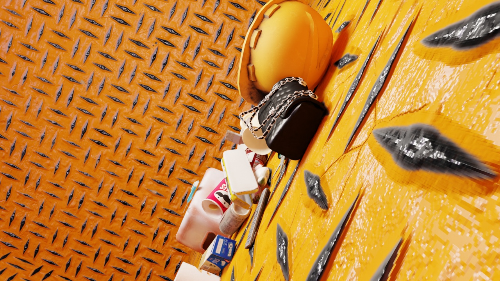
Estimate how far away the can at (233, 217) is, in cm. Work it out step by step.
Edges: (251, 206), (229, 235)
Real size ≈ 9.8 cm
Size in the image = √((251 − 229)² + (235 − 206)²) = 36 px
Focal length ≈ 360 px
Distance = focal length × real size ÷ size in the image = 360 × 9.8 ÷ 36 = 98.0 cm
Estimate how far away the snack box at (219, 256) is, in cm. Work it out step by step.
Edges: (224, 237), (211, 272)
Real size ≈ 10.4 cm
Size in the image = √((224 − 211)² + (272 − 237)²) = 37 px
Distance = focal length × real size ÷ size in the image = 360 × 10.4 ÷ 37 = 101.2 cm
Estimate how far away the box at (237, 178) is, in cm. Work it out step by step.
Edges: (233, 149), (248, 208)
Real size ≈ 15.1 cm
Size in the image = √((248 − 233)² + (208 − 149)²) = 61 px
Distance = focal length × real size ÷ size in the image = 360 × 15.1 ÷ 61 = 89.1 cm
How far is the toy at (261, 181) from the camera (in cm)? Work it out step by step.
Edges: (260, 164), (256, 203)
Real size ≈ 9.7 cm
Size in the image = √((260 − 256)² + (203 − 164)²) = 39 px
Distance = focal length × real size ÷ size in the image = 360 × 9.7 ÷ 39 = 89.5 cm
